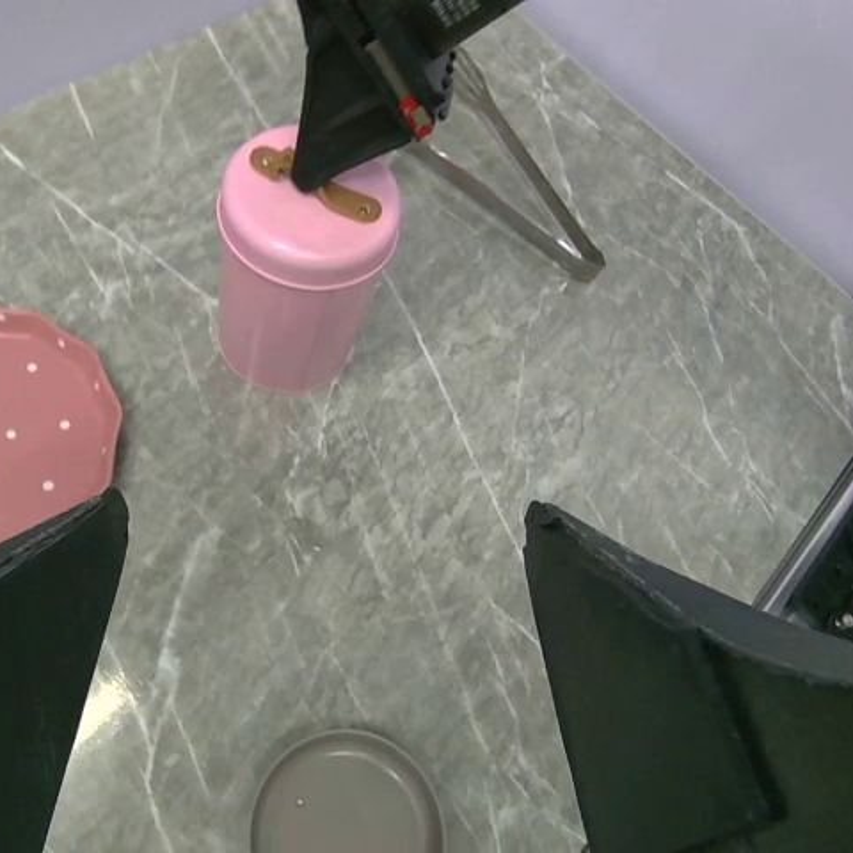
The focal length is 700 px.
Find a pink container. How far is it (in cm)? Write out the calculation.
Location: (304, 265)
Edge pixels: (223, 235), (371, 295)
Size in the image = sqrt((371 - 223)^2 + (295 - 235)^2) = 160 px
Physical size: about 9.5 cm
Distance = focal length * physical size / size in the image = 700 * 9.5 / 160 = 41.6 cm
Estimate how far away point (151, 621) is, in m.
0.440
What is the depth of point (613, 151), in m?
0.717
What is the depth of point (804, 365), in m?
0.648
